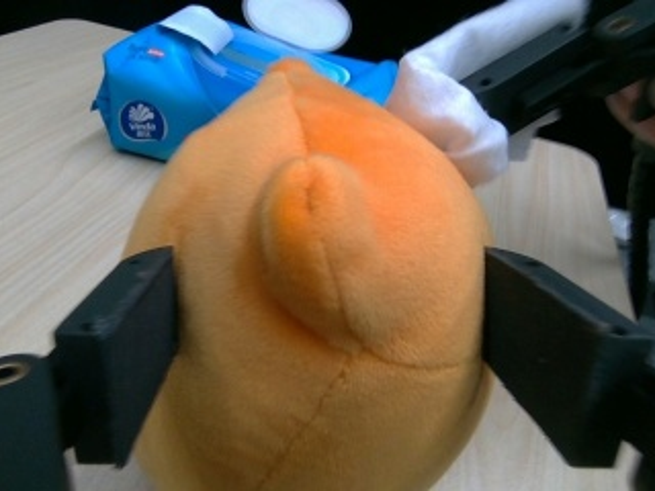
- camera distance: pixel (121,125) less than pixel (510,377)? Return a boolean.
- False
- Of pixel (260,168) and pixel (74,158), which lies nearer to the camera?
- Pixel (260,168)
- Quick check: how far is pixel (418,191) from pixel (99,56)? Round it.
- Approximately 47cm
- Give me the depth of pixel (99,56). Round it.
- Approximately 43cm
